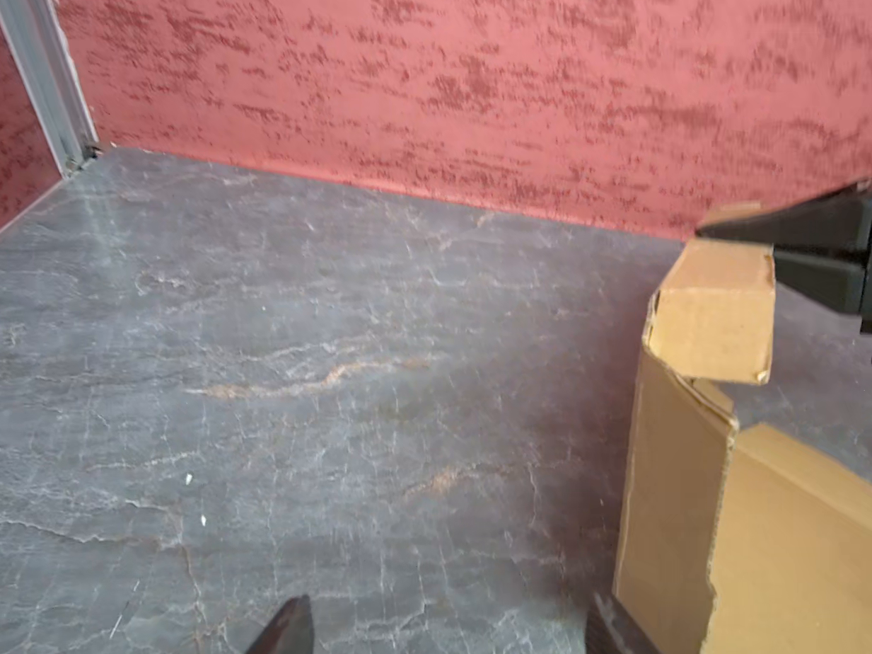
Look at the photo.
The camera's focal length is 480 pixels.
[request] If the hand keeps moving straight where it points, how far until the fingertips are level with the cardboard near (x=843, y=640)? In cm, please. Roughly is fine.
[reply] 10
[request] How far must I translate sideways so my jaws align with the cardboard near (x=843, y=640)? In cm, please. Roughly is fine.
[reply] 22 right
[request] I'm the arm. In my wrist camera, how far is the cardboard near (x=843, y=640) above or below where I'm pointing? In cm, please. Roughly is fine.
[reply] 16 down
